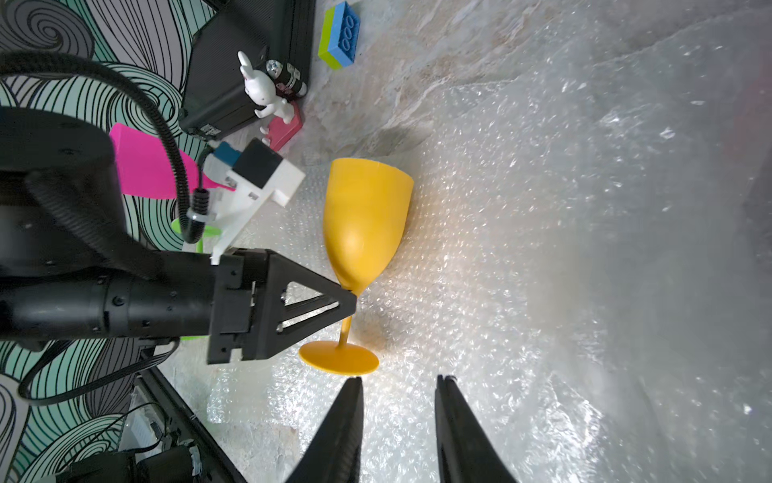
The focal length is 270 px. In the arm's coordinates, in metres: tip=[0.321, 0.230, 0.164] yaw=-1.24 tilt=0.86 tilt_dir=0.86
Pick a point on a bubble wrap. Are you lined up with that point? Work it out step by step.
Bubble wrap: at (575, 282)
Going straight down, the gripper lands at: (487, 348)
Gap right in the image ≈ 0.066 m
Gap up in the image ≈ 0.046 m
Image right, in the arm's axes = (cos(yaw), sin(yaw)) = (cos(-1.24), sin(-1.24)) = (0.325, -0.946)
Image up, in the arm's axes = (-sin(yaw), cos(yaw)) = (0.946, 0.325)
Move = gap right × image right + gap up × image up = 0.066 × (0.325, -0.946) + 0.046 × (0.946, 0.325) = (0.065, -0.047) m
Goal = tip + move = (0.321, 0.230) + (0.065, -0.047) = (0.386, 0.183) m
Length of the move = √(0.065² + (-0.047)²) = 0.080 m
Lined up (within 0.02 m)? 0.080 ≥ 0.02, so no
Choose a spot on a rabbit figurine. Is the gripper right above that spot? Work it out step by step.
Rabbit figurine: at (258, 84)
Going straight down, the gripper lands at: (487, 348)
Gap right in the image ≈ -0.257 m
Gap up in the image ≈ 0.300 m
Image right, in the arm's axes = (cos(yaw), sin(yaw)) = (cos(-1.24), sin(-1.24)) = (0.325, -0.946)
Image up, in the arm's axes = (-sin(yaw), cos(yaw)) = (0.946, 0.325)
Move = gap right × image right + gap up × image up = -0.257 × (0.325, -0.946) + 0.300 × (0.946, 0.325) = (0.200, 0.341) m
Goal = tip + move = (0.321, 0.230) + (0.200, 0.341) = (0.521, 0.571) m
Length of the move = √(0.200² + 0.341²) = 0.395 m
Lined up (within 0.02 m)? 0.395 ≥ 0.02, so no
